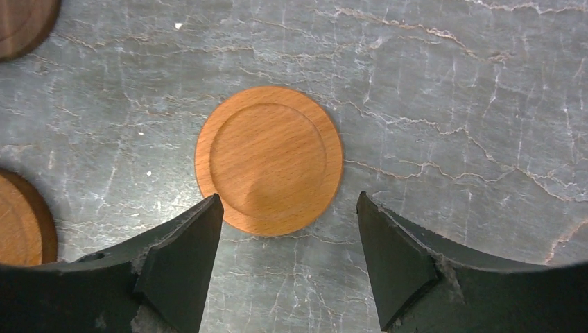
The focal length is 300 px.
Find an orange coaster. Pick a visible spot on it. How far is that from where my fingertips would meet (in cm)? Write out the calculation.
Where the fingertips would meet: pixel (289, 201), depth ≈ 15.0 cm
Orange coaster: pixel (269, 155), depth ≈ 18.0 cm
Forward = object depth - fingertip depth = 18.0 - 15.0 = 3.0 cm
Right of the fingertips ≈ -1.2 cm
Down from the fingertips ≈ -2.4 cm
Straight-line distance = √(forward² + right² + down²) = √(3.0² + (-1.2)² + (-2.4)²) = 4.0 cm
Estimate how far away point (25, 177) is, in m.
0.192
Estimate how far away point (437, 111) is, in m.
0.184
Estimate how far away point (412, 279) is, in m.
0.082
